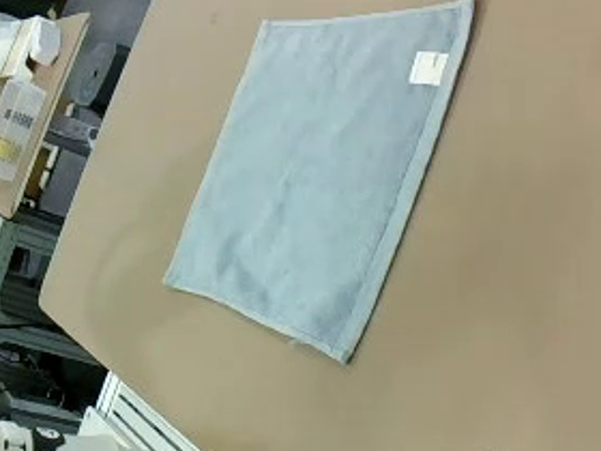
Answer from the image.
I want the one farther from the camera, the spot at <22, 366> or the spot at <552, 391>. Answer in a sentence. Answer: The spot at <22, 366> is further away.
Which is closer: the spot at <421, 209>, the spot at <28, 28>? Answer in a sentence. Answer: I'd say the spot at <421, 209>.
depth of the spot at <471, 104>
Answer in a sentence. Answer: That's 64.4 cm.
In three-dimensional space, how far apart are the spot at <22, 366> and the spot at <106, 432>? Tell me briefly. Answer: Straight line: 136.3 cm.
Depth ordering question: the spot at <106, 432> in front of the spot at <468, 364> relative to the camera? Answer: no
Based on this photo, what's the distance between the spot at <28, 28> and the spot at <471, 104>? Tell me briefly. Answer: 191.8 cm or so.
